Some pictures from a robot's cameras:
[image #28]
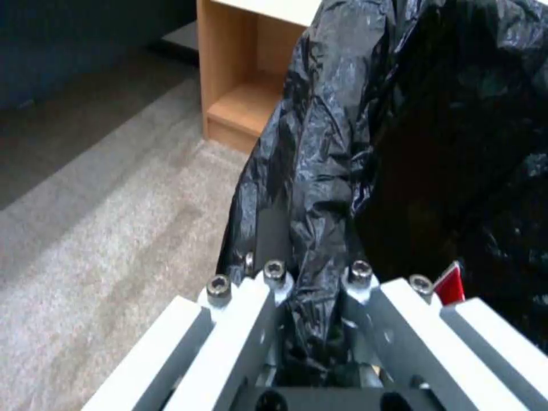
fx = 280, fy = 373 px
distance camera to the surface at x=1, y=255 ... 49 cm.
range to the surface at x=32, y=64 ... 44 cm.
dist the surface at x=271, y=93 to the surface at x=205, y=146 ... 24 cm.
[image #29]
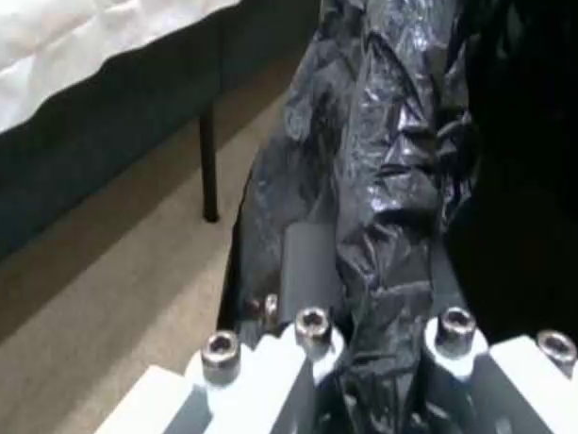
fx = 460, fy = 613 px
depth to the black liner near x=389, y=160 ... 11 cm.
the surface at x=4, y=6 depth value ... 35 cm.
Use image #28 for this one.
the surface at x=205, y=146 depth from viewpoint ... 76 cm.
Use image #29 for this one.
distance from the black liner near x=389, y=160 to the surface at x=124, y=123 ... 49 cm.
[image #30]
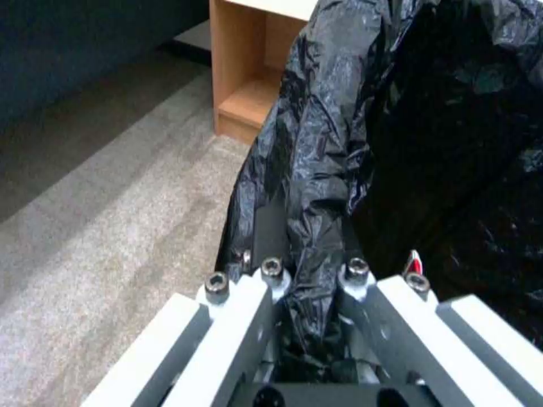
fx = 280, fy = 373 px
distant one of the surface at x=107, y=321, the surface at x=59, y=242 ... The surface at x=59, y=242.
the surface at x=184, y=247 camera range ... 55 cm.
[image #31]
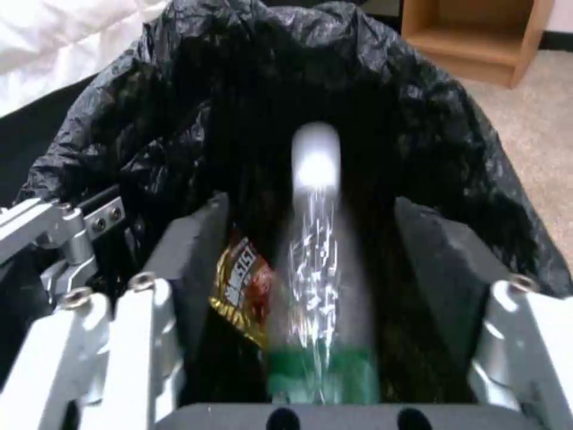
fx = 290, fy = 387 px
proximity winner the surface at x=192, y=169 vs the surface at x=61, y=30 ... The surface at x=192, y=169.
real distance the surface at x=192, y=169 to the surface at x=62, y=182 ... 7 cm.
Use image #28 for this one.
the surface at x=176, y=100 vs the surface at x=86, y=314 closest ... The surface at x=86, y=314.
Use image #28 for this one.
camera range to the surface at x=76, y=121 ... 77 cm.
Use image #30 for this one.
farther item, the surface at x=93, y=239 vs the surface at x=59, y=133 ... The surface at x=59, y=133.
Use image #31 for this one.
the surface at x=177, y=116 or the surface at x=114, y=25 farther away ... The surface at x=114, y=25.
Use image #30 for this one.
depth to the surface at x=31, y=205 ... 58 cm.
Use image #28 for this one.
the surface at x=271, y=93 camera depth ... 85 cm.
